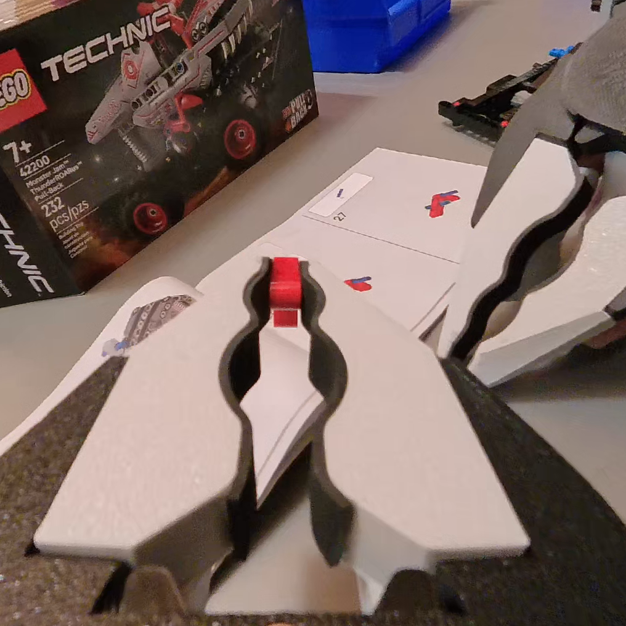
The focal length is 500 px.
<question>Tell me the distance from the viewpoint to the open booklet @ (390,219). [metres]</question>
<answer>About 0.309 m from the camera.</answer>
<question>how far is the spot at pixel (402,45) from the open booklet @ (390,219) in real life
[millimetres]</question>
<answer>Just about 289 mm.</answer>
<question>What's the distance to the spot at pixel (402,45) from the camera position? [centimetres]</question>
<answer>Close to 50.4 cm.</answer>
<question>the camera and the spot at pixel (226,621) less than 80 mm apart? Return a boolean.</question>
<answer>true</answer>
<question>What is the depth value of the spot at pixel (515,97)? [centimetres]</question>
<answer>37.3 cm, roughly.</answer>
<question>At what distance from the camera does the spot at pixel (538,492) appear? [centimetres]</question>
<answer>About 7.3 cm from the camera.</answer>
